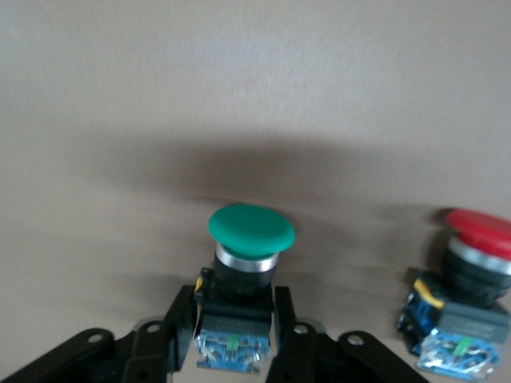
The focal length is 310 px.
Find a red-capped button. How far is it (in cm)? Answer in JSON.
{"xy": [470, 263], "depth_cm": 14.0}
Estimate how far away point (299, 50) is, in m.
0.145
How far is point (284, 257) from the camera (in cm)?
17.0
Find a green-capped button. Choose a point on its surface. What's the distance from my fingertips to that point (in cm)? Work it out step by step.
Where the fingertips would meet: pixel (237, 305), depth ≈ 16.4 cm
Green-capped button: pixel (251, 228), depth ≈ 13.5 cm
Ahead = object depth − fingertip depth = 13.5 − 16.4 = -2.9 cm
Right of the fingertips ≈ 0.8 cm
Down from the fingertips ≈ -4.4 cm
Straight-line distance = √(ahead² + right² + down²) = √((-2.9)² + 0.8² + (-4.4)²) = 5.3 cm
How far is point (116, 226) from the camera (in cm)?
17.1
